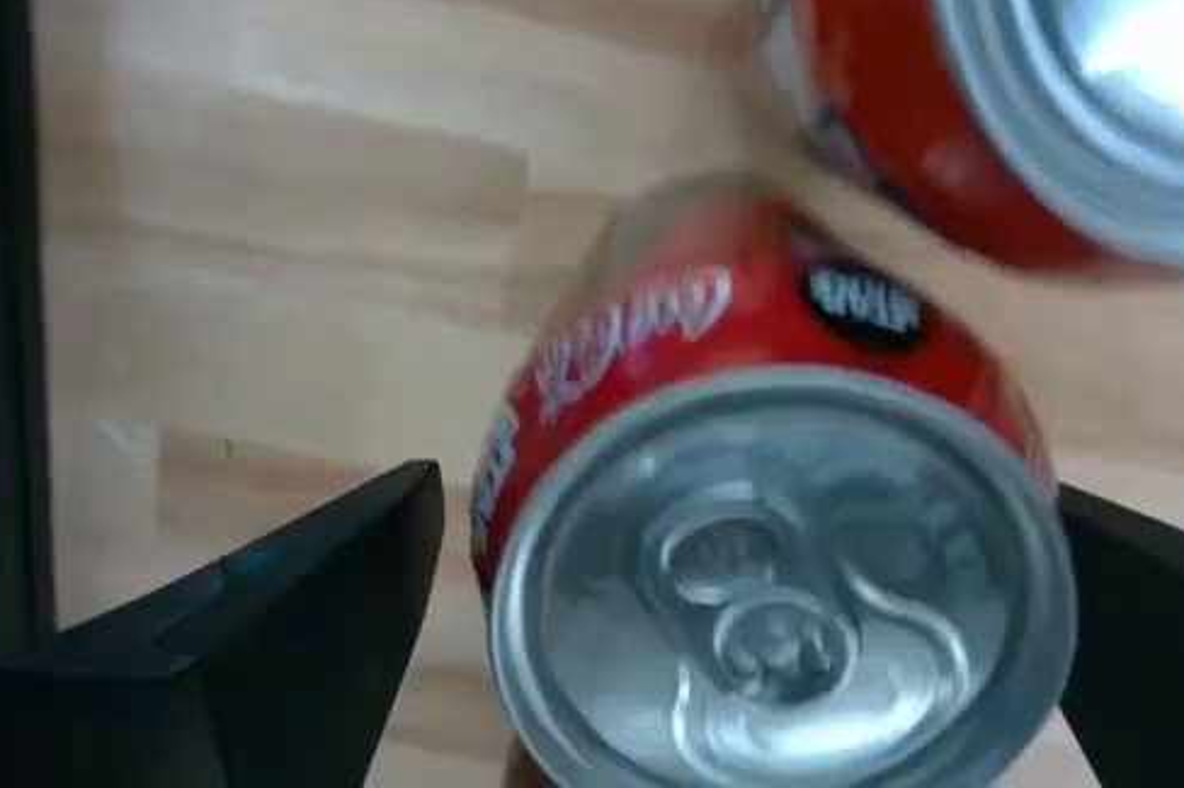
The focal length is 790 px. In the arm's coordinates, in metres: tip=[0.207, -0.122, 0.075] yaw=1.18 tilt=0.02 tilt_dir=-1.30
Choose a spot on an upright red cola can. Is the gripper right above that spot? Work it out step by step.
Upright red cola can: pixel (770, 524)
Going straight down, the gripper lands at: (714, 496)
Offset right in the picture ≈ 0.003 m
Offset up in the picture ≈ 0.016 m (as if seen from straight overhead; perspective puts the point's pixel below the landing spot)
Picture right, in the arm's axes = (cos(yaw), sin(yaw)) = (cos(1.18), sin(1.18)) = (0.381, 0.925)
Picture up, in the arm's axes = (-sin(yaw), cos(yaw)) = (-0.925, 0.381)
Move = offset right * picture right + offset up * picture up = 0.003 * (0.381, 0.925) + 0.016 * (-0.925, 0.381) = (-0.014, 0.009) m
New position = tip + move = (0.207, -0.122) + (-0.014, 0.009) = (0.193, -0.113) m
Length of the move = sqrt((-0.014)^2 + 0.009^2) = 0.017 m
Lined up (within 0.02 m)? 0.017 < 0.02, so yes
